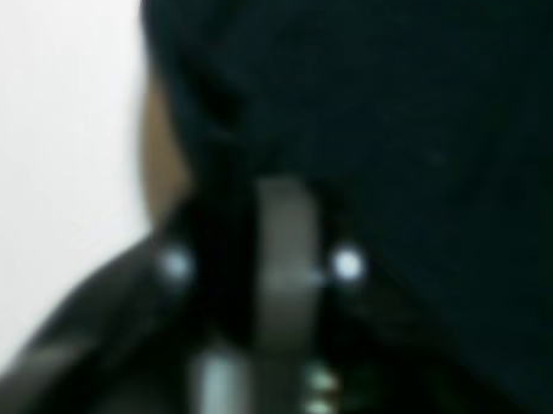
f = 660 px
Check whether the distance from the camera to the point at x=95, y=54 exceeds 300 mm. No.
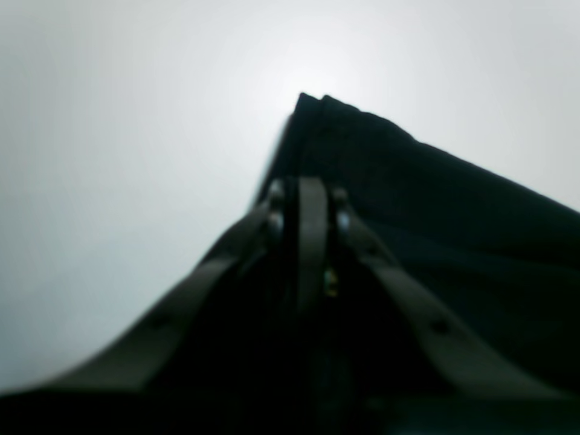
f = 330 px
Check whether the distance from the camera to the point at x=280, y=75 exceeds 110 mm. Yes.
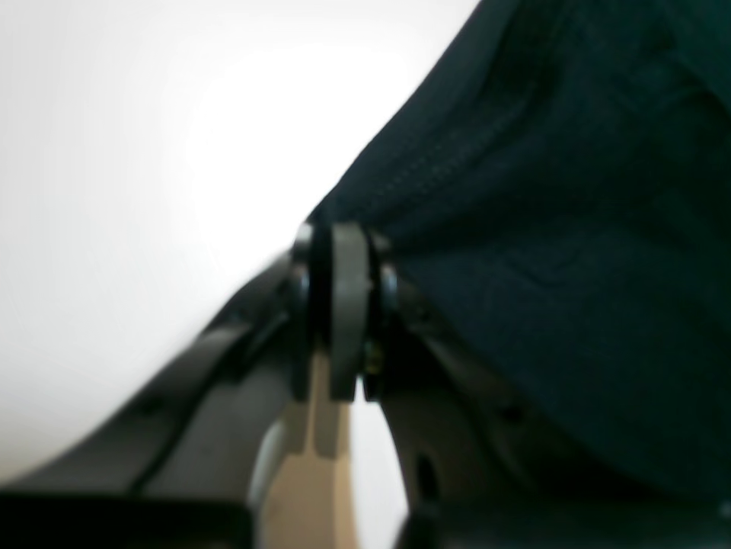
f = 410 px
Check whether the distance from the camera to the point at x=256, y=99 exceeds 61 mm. Yes.
